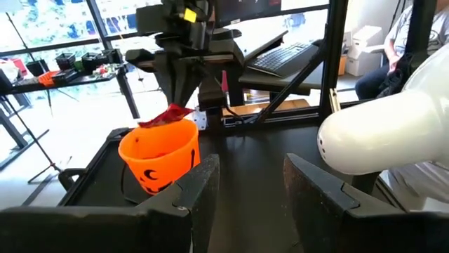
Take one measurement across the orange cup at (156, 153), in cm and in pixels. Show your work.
True span ≈ 16.9 cm
Edges: (132, 171), (196, 126)
Apparent span = √((196 - 132)² + (171 - 126)²) = 78 px
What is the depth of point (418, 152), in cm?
16.7
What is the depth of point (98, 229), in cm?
3.6
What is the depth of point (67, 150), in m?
2.369
